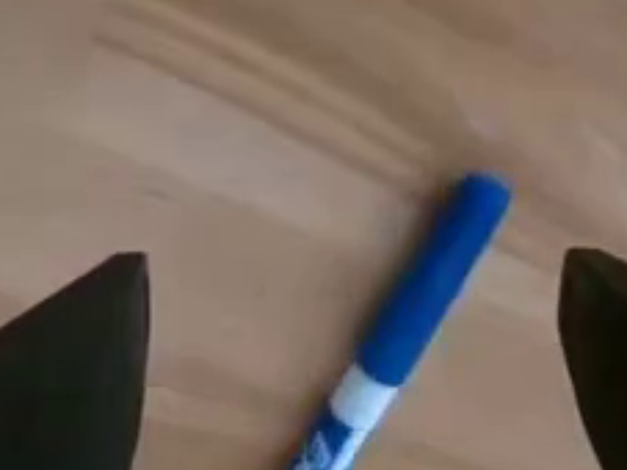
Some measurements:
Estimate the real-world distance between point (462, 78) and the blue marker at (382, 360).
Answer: Around 0.064m.
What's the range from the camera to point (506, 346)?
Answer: Around 0.213m.
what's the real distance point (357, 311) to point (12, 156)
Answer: Around 0.080m.
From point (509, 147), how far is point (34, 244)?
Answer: Around 0.098m.
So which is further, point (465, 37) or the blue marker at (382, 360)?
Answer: The blue marker at (382, 360).
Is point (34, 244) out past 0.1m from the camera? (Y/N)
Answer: Y.
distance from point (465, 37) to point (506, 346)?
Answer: Around 0.077m.
